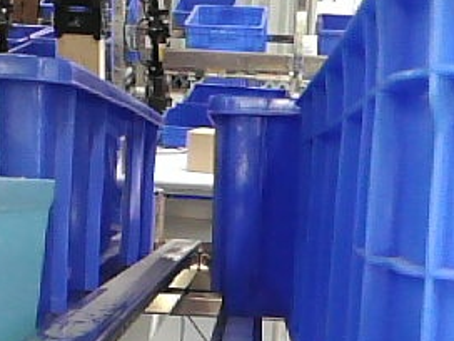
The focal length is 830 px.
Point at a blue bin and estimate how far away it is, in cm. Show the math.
Pixel: (257, 179)
Endpoints: (255, 97), (255, 315)
Size in the image = 315 − 97 = 218 px
Real size ≈ 16.9 cm
Distance from the camera = focal length × real size ÷ size in the image = 830 × 16.9 ÷ 218 = 64.3 cm
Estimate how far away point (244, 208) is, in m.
0.637
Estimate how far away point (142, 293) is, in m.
0.647
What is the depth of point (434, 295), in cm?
22.3
